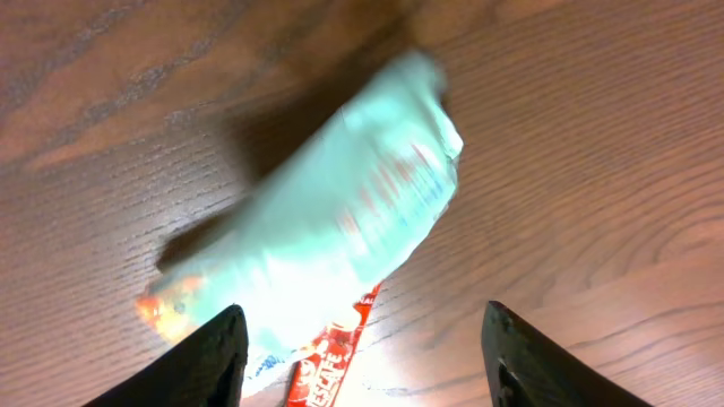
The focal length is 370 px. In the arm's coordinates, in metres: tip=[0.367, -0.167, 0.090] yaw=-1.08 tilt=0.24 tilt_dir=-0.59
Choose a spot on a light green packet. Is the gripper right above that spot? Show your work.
Light green packet: at (337, 218)
Where the gripper would land: (326, 233)
Error right in the image ≈ 0.005 m
Error up in the image ≈ 0.007 m
Image right, in the arm's axes = (cos(yaw), sin(yaw)) = (cos(-1.08), sin(-1.08)) = (0.471, -0.882)
Image up, in the arm's axes = (-sin(yaw), cos(yaw)) = (0.882, 0.471)
Move = error right × image right + error up × image up = 0.005 × (0.471, -0.882) + 0.007 × (0.882, 0.471) = (0.009, -0.001) m
New position = tip + move = (0.367, -0.167) + (0.009, -0.001) = (0.376, -0.168) m
Distance to move = √(0.009² + (-0.001)²) = 0.009 m
Lined up (within 0.02 m)? 0.009 < 0.02, so yes
